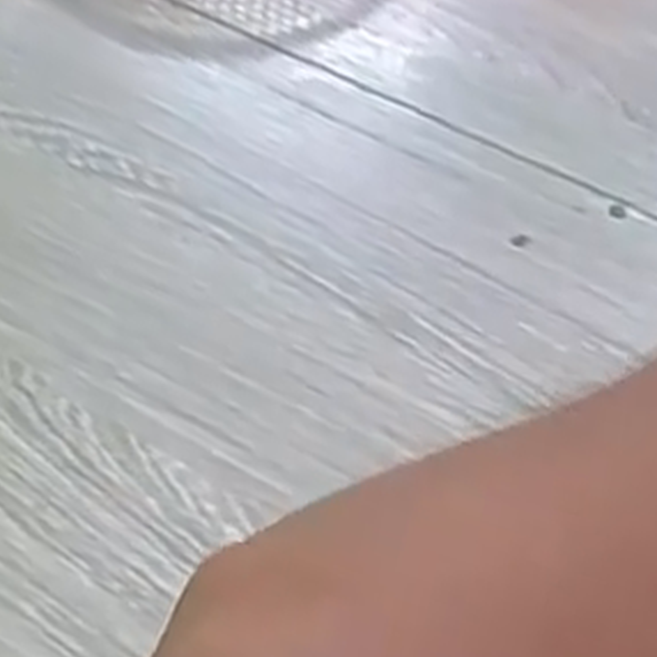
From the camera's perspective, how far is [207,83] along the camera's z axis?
44.9 centimetres

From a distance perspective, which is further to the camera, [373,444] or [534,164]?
[534,164]

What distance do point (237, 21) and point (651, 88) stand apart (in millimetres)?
144

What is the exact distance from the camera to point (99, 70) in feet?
1.48

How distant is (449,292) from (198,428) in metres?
0.08

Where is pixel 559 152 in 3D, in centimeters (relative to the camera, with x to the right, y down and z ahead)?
(7.1, -5.4, 42.2)

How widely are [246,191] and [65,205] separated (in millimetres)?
50

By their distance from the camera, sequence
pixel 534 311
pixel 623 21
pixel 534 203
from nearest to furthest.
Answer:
1. pixel 534 311
2. pixel 534 203
3. pixel 623 21

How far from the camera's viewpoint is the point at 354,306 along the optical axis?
0.37m

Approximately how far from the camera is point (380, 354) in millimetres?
351

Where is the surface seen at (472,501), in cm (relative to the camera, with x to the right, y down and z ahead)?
(2.1, 2.5, 20.4)

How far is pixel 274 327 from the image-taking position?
0.36 m

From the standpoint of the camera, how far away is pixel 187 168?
415 millimetres

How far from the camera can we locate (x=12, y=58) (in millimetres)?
459

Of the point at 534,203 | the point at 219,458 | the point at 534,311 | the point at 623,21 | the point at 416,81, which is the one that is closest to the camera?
the point at 219,458

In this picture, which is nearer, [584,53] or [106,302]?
[106,302]

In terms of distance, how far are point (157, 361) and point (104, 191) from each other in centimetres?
7.5

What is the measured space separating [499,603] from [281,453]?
14.2 cm

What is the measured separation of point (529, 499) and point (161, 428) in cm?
14.6

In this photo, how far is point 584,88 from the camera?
0.45 m

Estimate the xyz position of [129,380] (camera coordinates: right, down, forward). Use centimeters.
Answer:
(-4.7, 1.2, 34.3)

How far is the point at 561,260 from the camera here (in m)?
0.38

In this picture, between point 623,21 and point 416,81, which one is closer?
point 416,81
